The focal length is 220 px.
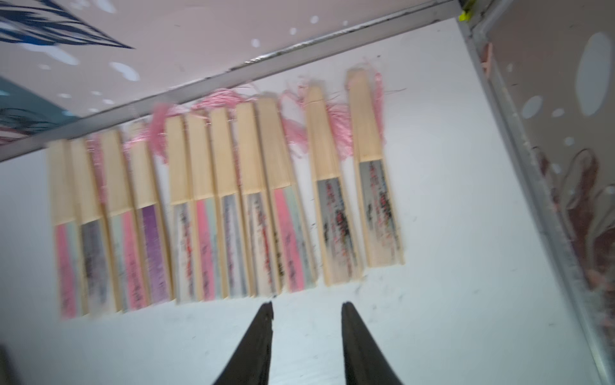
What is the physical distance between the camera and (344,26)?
0.929ft

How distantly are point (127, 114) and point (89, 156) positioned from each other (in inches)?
2.74

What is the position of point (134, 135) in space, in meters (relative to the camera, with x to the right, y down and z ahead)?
(-0.214, -0.064, 0.268)

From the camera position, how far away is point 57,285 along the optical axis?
0.262 metres

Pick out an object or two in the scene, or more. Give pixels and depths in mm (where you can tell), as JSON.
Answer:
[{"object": "side wall", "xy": [565, 133]}, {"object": "back rail", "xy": [299, 48], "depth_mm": 289}, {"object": "fans", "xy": [226, 206], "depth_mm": 247}]

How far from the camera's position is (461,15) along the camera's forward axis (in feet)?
0.904

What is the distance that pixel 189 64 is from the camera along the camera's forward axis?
275mm

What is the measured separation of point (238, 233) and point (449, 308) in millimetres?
235

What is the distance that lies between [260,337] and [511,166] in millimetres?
297

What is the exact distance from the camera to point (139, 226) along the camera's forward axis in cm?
25.3

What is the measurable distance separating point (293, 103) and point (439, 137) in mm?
174

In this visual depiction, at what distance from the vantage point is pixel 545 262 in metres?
0.221

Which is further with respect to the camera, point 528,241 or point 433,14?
point 433,14

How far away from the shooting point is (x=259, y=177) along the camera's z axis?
0.246 metres

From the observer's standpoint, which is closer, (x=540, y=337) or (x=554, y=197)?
(x=540, y=337)

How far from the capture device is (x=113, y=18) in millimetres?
214

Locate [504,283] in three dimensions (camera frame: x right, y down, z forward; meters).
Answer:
(0.205, 0.089, 0.222)
